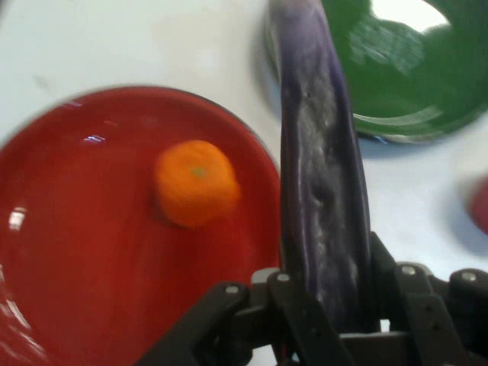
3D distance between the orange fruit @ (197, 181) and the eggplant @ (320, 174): 17.5 centimetres
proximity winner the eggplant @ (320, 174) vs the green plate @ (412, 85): the eggplant
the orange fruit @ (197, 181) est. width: 6.0 centimetres
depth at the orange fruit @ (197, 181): 33.2 centimetres
